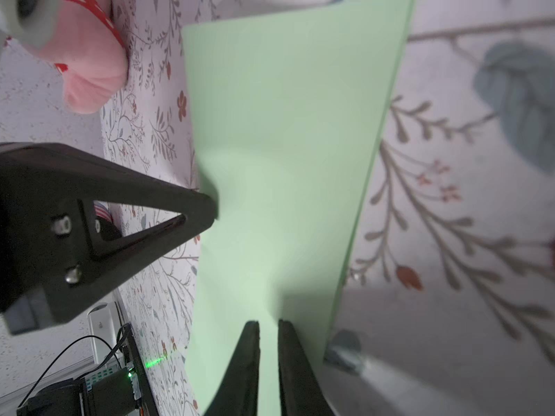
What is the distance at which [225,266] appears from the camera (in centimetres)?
13.1

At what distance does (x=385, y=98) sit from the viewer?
0.192ft

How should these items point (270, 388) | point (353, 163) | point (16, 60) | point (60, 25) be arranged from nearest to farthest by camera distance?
point (353, 163)
point (270, 388)
point (60, 25)
point (16, 60)

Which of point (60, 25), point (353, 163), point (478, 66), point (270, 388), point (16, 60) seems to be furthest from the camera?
point (16, 60)

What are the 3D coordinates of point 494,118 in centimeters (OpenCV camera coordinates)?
(4.1, -1.6, 4.5)

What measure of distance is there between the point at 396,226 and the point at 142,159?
25.4 cm

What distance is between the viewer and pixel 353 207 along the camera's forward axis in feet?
0.226

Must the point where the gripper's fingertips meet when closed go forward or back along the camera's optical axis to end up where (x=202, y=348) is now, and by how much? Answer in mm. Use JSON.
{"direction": "forward", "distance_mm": 79}

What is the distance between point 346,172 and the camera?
6.9cm

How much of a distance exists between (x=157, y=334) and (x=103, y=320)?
33.0cm

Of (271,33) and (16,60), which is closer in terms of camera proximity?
(271,33)

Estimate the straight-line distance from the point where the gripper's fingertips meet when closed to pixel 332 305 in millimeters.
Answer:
32

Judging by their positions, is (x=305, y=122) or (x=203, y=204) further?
(x=203, y=204)

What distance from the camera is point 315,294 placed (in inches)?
3.31

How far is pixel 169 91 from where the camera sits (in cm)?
16.2

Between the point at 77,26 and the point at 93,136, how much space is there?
1.230 ft

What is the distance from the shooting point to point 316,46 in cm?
7.0

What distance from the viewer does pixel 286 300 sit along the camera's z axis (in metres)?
0.096

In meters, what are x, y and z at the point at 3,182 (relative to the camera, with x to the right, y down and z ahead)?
(-0.090, -0.008, 0.073)

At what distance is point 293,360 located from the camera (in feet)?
0.238

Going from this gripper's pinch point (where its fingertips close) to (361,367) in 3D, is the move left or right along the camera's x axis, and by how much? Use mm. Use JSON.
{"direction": "right", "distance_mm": 30}

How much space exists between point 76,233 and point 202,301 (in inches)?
3.58

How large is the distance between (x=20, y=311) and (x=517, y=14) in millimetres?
161

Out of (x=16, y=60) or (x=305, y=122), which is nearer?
(x=305, y=122)

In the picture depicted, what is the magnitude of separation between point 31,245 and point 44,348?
0.737m

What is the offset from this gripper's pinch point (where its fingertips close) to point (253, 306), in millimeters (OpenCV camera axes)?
(-8, -3, 19)

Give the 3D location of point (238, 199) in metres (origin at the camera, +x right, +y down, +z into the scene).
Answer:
(-0.019, -0.004, 0.112)
